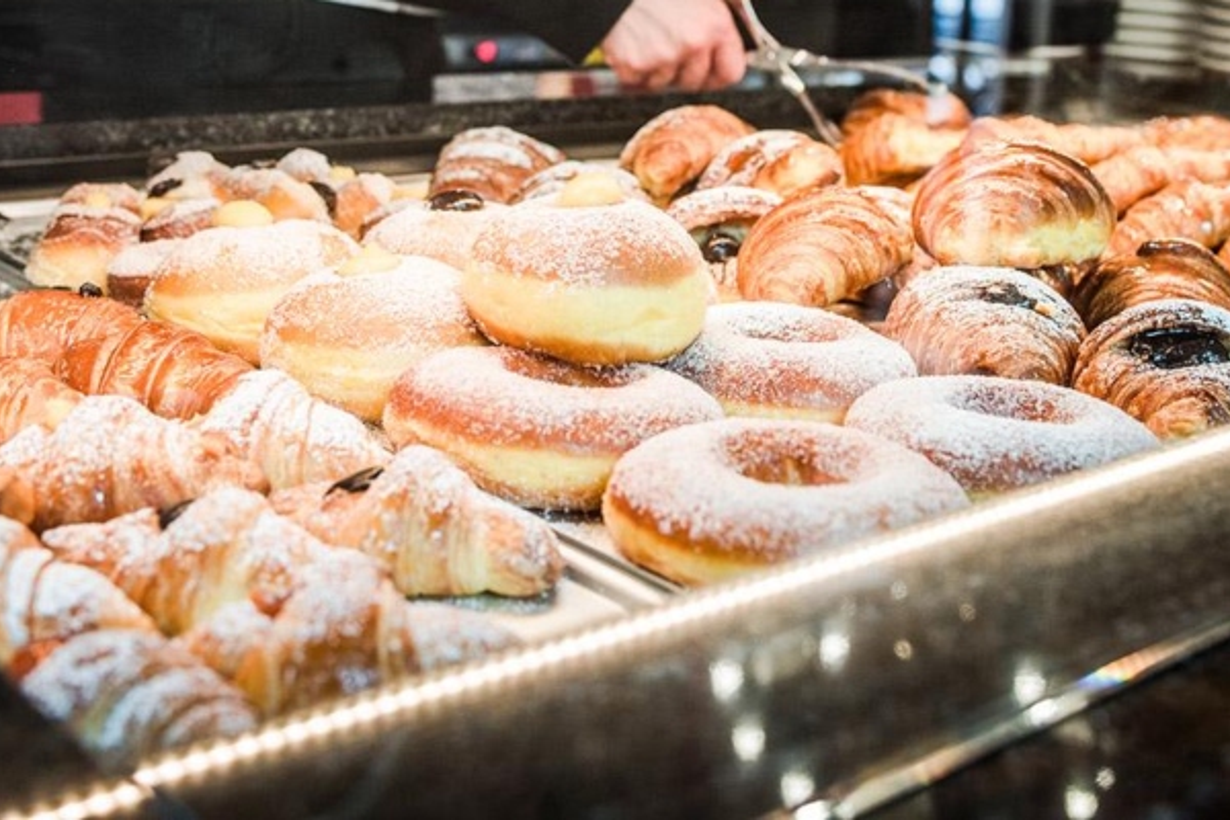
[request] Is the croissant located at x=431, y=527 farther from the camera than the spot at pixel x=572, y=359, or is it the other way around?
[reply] The spot at pixel x=572, y=359
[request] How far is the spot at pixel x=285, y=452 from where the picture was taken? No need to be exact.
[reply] Approximately 85 cm
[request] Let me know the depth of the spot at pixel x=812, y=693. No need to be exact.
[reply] Approximately 63 cm
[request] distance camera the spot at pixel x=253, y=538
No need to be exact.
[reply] Approximately 74 cm
